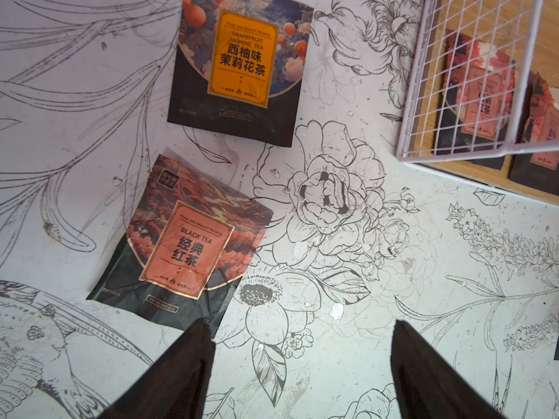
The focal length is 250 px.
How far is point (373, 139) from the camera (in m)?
0.193
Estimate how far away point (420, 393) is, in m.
0.075
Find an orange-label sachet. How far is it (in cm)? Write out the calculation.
Pixel: (241, 60)
Opposite edges: (237, 100), (250, 17)
Size in the image = √((250 - 237)² + (100 - 17)²) = 84 px
True size ≈ 5.0 cm
Distance from the camera = focal length × true size / size in the image = 250 × 5.0 / 84 = 14.9 cm
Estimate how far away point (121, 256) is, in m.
0.147
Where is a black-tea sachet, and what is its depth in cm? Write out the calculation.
Pixel: (186, 241)
Opposite edges: (128, 226), (239, 281)
Size in the image = √((239 - 128)² + (281 - 226)²) = 124 px
True size ≈ 7.4 cm
Distance from the camera = focal length × true size / size in the image = 250 × 7.4 / 124 = 14.9 cm
